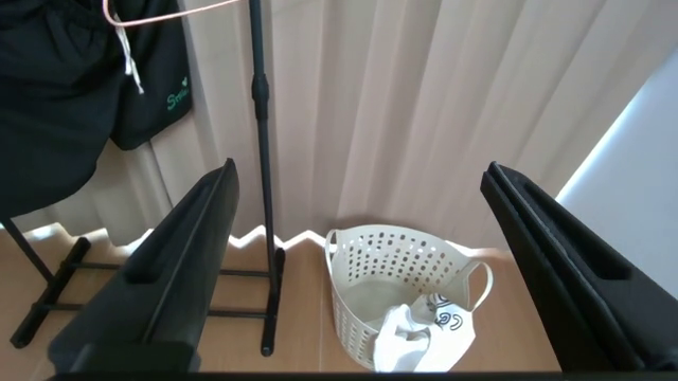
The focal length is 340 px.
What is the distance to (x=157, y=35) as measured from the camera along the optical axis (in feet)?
2.456

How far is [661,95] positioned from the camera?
0.905 m

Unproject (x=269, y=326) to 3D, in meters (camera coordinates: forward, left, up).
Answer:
(1.148, 0.230, -0.455)

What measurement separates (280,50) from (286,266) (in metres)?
0.821

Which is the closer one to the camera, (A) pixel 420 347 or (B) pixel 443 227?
(A) pixel 420 347

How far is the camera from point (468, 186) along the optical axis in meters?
1.227

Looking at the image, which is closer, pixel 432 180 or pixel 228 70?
pixel 228 70

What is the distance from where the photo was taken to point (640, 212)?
0.947 metres

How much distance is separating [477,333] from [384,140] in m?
0.773

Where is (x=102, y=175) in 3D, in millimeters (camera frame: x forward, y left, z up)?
(1117, 773, 49)

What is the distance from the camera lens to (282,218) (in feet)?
4.256

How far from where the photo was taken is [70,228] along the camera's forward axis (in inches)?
52.35

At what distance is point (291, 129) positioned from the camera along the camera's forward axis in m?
1.048

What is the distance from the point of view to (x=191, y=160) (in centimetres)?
114.0

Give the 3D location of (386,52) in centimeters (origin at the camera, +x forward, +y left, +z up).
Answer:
(88.4, -12.2, 35.4)

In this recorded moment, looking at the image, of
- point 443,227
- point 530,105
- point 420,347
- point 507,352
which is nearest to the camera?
point 420,347

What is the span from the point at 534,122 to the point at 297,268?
3.168ft

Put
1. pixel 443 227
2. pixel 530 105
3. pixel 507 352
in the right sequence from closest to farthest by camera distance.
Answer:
pixel 530 105 < pixel 507 352 < pixel 443 227

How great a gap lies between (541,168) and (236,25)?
1051 mm

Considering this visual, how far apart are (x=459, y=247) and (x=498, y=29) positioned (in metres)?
0.914

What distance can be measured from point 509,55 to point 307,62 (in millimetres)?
521

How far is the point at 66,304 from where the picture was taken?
1146 mm

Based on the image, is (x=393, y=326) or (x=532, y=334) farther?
(x=532, y=334)
